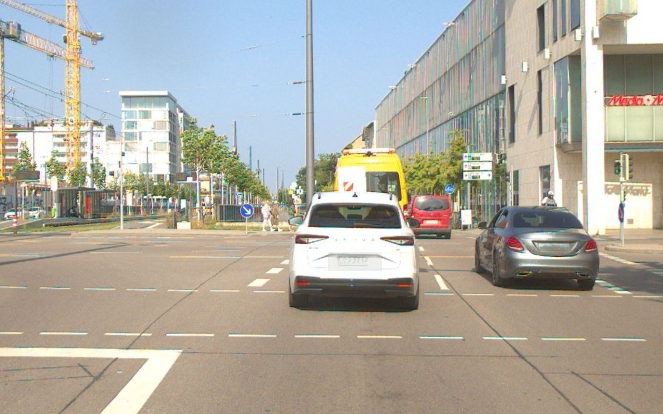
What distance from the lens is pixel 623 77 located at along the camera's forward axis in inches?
2006

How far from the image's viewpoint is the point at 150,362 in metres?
8.83

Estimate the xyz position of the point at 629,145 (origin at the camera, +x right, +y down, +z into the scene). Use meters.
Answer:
(16.18, -3.20, 51.28)

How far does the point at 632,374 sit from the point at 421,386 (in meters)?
2.07

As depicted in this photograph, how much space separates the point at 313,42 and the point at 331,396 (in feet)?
139

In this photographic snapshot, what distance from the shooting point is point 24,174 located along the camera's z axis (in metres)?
67.0

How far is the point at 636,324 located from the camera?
12.1 meters

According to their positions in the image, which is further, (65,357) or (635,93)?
(635,93)

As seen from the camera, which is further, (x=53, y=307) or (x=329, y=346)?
(x=53, y=307)

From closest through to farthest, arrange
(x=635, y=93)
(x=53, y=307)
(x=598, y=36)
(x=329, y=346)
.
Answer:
(x=329, y=346) → (x=53, y=307) → (x=598, y=36) → (x=635, y=93)

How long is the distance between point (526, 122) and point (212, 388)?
54.2 m

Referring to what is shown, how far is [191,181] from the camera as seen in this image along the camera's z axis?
6223 centimetres

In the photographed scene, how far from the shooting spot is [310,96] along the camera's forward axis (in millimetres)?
48463

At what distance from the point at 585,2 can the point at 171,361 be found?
4300cm

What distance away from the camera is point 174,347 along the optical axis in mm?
9685

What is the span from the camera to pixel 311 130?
48.5 metres

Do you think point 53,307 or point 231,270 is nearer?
point 53,307

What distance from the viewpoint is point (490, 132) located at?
70900 mm

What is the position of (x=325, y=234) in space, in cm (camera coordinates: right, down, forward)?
(-8, 33, 1216)

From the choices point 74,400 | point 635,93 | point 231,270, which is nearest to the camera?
point 74,400

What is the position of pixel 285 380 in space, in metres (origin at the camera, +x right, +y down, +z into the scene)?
(-0.40, 1.43, 8.09)

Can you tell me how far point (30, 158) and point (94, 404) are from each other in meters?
70.0

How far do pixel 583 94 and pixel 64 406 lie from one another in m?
44.3
